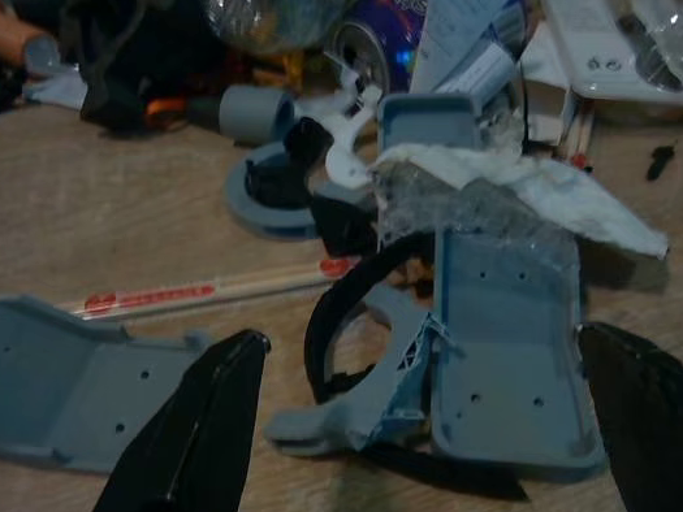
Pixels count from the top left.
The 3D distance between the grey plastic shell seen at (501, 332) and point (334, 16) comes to 19.8 centimeters.
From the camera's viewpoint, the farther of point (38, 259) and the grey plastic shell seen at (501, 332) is point (38, 259).
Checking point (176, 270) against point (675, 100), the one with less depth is point (176, 270).
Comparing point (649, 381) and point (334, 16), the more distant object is point (334, 16).
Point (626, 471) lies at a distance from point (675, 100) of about 25.3 centimeters.
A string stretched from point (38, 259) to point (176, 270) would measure 6.5 centimeters.
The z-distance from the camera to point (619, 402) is 8.7 centimeters.
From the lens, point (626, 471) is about 8.3 centimeters away.
